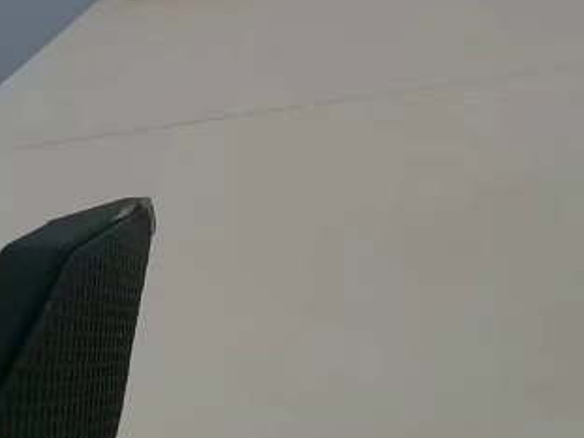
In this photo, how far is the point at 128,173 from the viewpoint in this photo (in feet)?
1.186

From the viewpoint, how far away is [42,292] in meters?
0.072

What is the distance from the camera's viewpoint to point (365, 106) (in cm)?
33.9

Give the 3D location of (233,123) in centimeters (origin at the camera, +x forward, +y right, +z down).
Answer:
(36.9, -2.9, -4.8)

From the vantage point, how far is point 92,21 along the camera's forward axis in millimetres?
612

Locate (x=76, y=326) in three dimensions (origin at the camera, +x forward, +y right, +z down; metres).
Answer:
(0.077, -0.022, 0.011)

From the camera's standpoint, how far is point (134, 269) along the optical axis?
99 millimetres

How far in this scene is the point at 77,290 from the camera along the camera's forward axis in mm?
78

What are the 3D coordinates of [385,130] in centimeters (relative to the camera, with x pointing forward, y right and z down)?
(31.4, 4.0, -3.8)

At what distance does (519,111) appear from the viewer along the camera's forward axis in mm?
292

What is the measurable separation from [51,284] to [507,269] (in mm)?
171

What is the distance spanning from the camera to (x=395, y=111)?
325 mm

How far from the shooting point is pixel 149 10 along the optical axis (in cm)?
58.5
